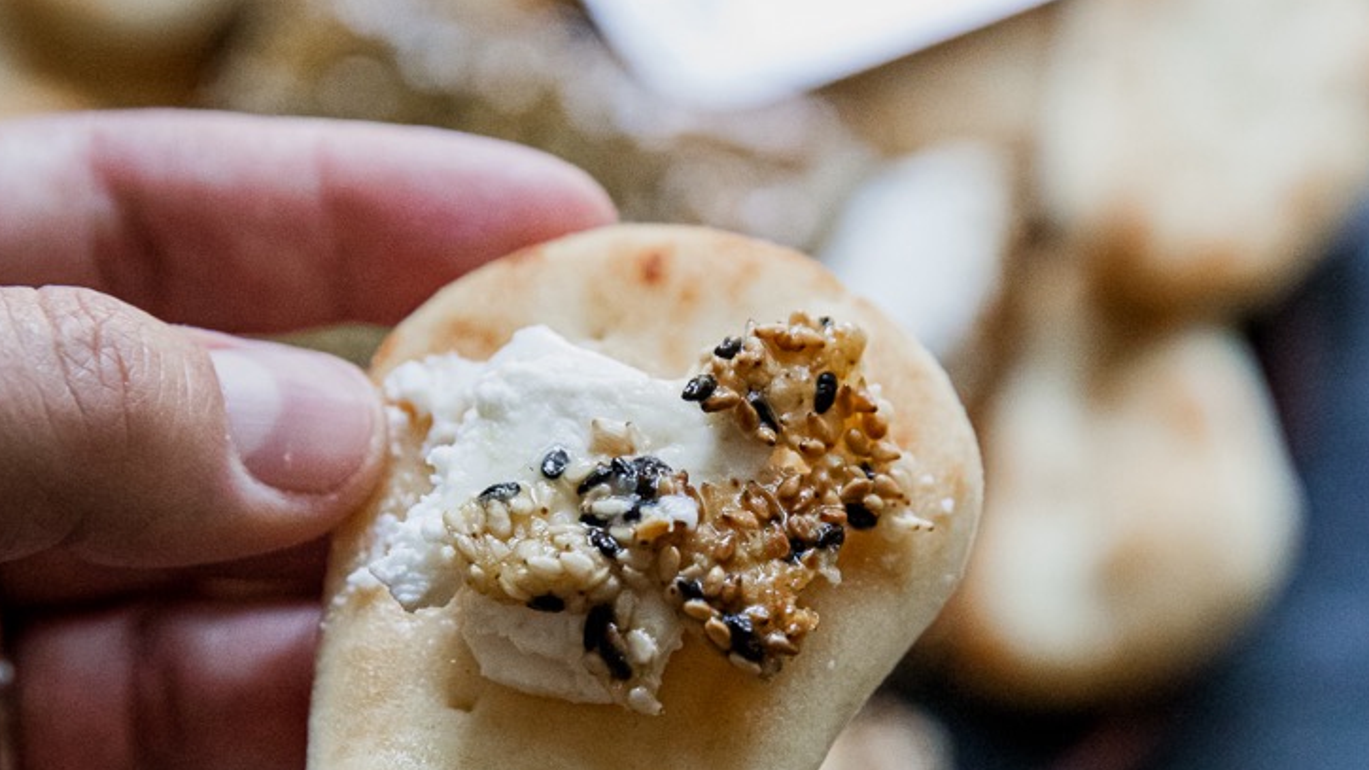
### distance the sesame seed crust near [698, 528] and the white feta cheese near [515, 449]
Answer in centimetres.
1.7cm.

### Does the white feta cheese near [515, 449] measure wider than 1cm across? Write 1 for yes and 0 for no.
1

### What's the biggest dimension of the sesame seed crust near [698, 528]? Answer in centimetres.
3.3cm.

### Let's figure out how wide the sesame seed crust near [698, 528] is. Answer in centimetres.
2.3cm.

